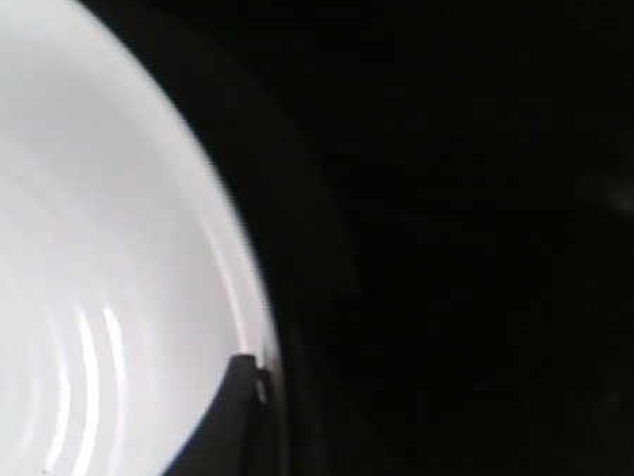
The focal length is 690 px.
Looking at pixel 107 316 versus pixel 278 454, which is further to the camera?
pixel 107 316

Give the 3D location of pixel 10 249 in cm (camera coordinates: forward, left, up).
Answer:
(13.8, 6.2, -0.2)

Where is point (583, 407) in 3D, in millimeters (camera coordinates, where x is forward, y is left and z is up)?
(126, -46, -29)

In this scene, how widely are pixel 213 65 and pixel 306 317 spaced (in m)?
0.06

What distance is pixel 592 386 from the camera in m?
0.12

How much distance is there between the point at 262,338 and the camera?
11.9 cm

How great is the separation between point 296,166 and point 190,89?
28 mm

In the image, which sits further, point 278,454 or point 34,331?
point 34,331

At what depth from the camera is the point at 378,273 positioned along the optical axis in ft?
0.44

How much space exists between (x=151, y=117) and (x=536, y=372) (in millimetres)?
84

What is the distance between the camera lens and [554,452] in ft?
0.42

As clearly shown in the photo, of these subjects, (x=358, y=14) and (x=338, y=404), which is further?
(x=358, y=14)

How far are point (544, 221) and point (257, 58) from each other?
2.47 inches

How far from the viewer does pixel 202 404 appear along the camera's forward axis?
129 millimetres

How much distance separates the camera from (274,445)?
8.8cm

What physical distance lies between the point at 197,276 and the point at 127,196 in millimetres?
21

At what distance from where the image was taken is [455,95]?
0.13m

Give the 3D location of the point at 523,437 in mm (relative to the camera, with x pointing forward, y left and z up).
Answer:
(130, -37, -36)

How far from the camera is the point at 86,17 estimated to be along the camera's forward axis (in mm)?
127

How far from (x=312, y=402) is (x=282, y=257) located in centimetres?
6.0

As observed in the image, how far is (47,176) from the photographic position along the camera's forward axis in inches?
5.32
